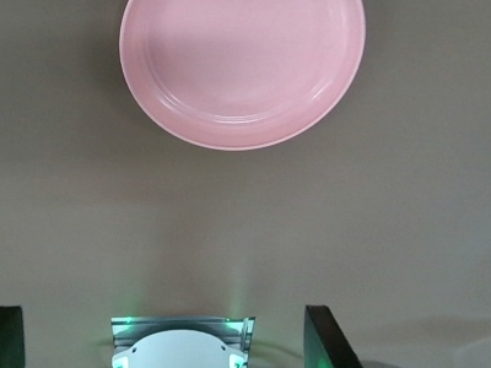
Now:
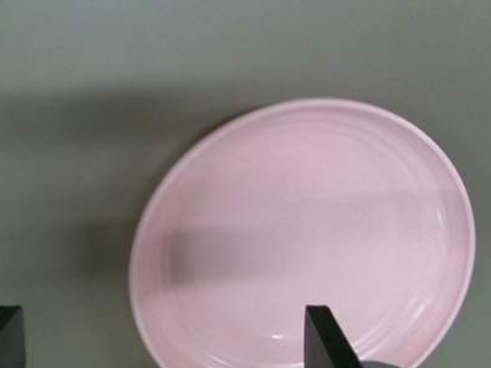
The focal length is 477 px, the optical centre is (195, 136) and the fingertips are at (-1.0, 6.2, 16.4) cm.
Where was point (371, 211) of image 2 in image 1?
[296, 14]
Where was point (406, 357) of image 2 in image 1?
[305, 121]
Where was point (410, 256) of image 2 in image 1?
[320, 51]
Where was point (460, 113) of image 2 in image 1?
out of view
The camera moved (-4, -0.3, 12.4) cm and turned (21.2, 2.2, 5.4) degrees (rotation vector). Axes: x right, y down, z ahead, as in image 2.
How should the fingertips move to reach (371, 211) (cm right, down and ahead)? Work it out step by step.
In image 1: (296, 14)
Lens distortion: small
Corrected for the turn = (296, 14) rotated by (-21.2, -2.2, -5.4) degrees = (271, 186)
Shift in x = 271 - 371 = -100 px
Pixels from centre = 271 - 195 = 76 px
Depth = (focal length × move right - pixels from centre × move ahead) / shift = (477 × (-4) - 76 × 12.4) / (-100) = (-1908 - 942.4) / (-100) = -2850.4 / (-100) = 28.5 cm
Right of the camera = (x - centre x) × depth / focal length = (371 - 195) × 28.5 / 477 = 10.5 cm
Down from the camera = (y - centre y) × depth / focal length = (211 - 136) × 28.5 / 477 = 4.5 cm
From the fingertips = (right, down, depth) - fingertips = (10.5, 4.5, 28.5) - (-1.0, 6.2, 16.4) = (11.5, -1.7, 12.1) cm
Between the fingers? no
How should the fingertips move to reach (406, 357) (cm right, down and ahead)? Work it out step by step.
In image 1: (305, 121)
Lens distortion: small
Corrected for the turn = (305, 121) rotated by (-21.2, -2.2, -5.4) degrees = (298, 293)
Shift in x = 298 - 406 = -108 px
Pixels from centre = 298 - 195 = 103 px
Depth = (focal length × move right - pixels from centre × move ahead) / shift = (477 × (-4) - 103 × 12.4) / (-108) = (-1908 - 1277.2) / (-108) = -3185.2 / (-108) = 29.5 cm
Right of the camera ≈ 13.2 cm
Down from the camera ≈ 13.8 cm
From the fingertips = (right, down, depth) - fingertips = (13.2, 13.8, 29.5) - (-1.0, 6.2, 16.4) = (14.2, 7.6, 13.1) cm
Between the fingers? no
